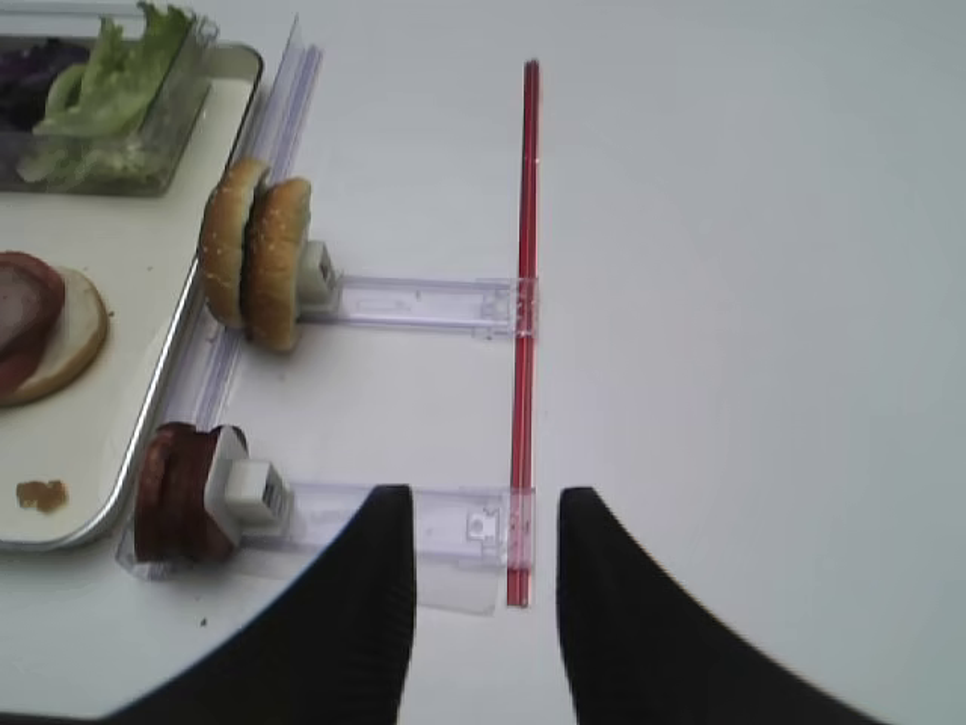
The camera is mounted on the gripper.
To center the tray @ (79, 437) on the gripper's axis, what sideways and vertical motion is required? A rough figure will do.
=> 20 cm left; 12 cm down.
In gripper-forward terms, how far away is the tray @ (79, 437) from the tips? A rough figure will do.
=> 23 cm.
